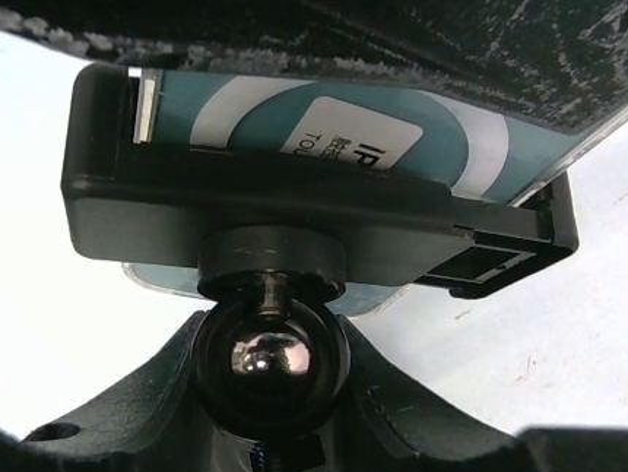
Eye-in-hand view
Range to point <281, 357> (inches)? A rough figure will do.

The camera is 4 inches from point <281, 357>.

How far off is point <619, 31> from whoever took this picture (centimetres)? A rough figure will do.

I'd estimate 8 centimetres.

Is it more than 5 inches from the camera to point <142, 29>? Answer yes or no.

No.

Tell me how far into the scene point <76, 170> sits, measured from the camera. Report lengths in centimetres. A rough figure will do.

Around 9 centimetres.

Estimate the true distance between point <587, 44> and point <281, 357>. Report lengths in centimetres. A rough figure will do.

I'd say 7 centimetres.

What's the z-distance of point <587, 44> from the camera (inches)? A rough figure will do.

The depth is 3 inches.

